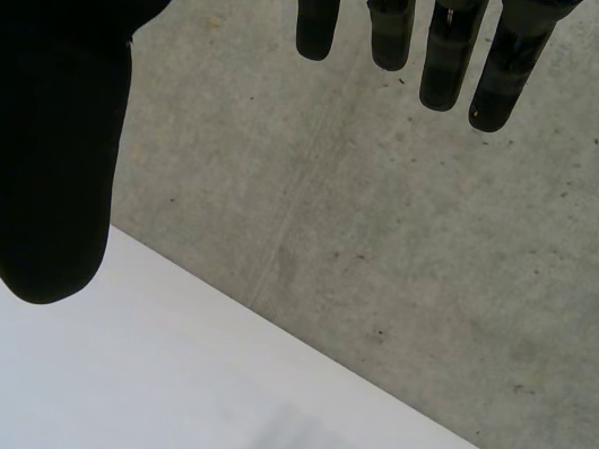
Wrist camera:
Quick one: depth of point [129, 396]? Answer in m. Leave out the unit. 0.440
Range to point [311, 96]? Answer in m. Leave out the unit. 0.690
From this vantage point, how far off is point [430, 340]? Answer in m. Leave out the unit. 0.649
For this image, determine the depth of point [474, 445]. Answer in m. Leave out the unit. 0.634
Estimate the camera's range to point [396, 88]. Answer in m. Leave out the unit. 0.644
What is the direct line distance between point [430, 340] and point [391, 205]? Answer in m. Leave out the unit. 0.207
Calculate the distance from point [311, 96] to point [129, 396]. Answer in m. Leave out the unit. 0.483
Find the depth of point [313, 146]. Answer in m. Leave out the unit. 0.693
